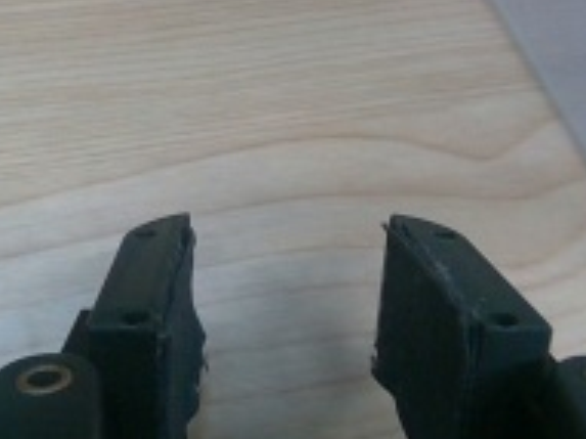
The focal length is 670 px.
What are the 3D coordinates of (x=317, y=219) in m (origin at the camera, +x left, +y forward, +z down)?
(-0.004, 0.129, 0.000)

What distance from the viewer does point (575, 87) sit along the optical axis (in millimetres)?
154

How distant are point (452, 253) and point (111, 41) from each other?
9.5 centimetres

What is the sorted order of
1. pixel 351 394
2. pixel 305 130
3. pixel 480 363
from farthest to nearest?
pixel 305 130, pixel 351 394, pixel 480 363

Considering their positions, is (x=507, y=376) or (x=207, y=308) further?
(x=207, y=308)

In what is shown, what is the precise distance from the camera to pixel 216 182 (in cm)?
13.1

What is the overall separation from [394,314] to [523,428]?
2.5 centimetres

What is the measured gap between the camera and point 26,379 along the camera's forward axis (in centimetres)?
6.7

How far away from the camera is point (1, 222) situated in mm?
121

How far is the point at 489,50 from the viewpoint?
15.7 centimetres

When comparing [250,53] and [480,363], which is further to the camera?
[250,53]

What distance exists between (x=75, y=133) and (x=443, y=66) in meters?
0.08

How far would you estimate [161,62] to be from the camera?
0.14 meters

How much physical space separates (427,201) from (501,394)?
0.210ft

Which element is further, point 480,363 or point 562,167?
point 562,167

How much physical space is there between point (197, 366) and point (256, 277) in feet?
0.07

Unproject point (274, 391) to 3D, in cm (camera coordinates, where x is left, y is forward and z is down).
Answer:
(0.3, 11.0, 2.9)

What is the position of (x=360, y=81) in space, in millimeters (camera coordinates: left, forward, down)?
(-14, 148, -30)

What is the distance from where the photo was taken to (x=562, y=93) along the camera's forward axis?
152 millimetres

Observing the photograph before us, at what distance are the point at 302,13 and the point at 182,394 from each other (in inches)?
4.08

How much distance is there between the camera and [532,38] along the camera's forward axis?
160 mm

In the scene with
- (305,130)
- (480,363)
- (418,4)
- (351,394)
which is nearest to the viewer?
(480,363)

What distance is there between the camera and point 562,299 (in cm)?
12.6
